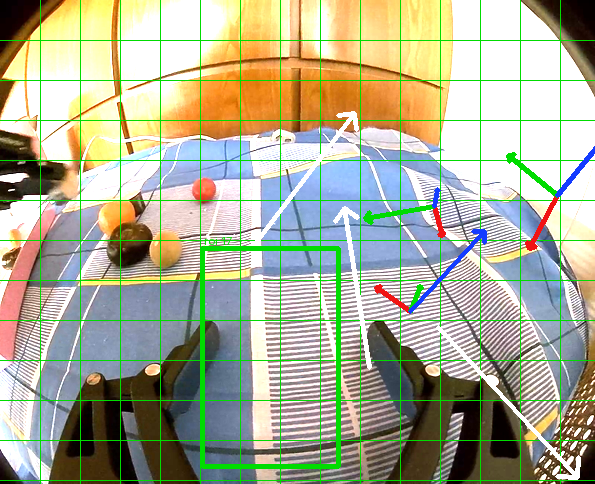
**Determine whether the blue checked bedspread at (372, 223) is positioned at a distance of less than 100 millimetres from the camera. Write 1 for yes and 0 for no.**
0

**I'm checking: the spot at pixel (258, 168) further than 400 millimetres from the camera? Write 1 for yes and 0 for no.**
0

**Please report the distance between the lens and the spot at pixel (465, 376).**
88 millimetres

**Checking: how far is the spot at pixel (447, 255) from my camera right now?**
160 millimetres

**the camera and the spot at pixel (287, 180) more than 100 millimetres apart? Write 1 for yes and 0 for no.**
1

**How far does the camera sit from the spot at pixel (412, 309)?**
128 millimetres

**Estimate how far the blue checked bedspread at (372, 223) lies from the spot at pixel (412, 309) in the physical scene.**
91 millimetres

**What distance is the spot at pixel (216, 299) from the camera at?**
134 millimetres

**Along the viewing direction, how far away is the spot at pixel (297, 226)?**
190 millimetres

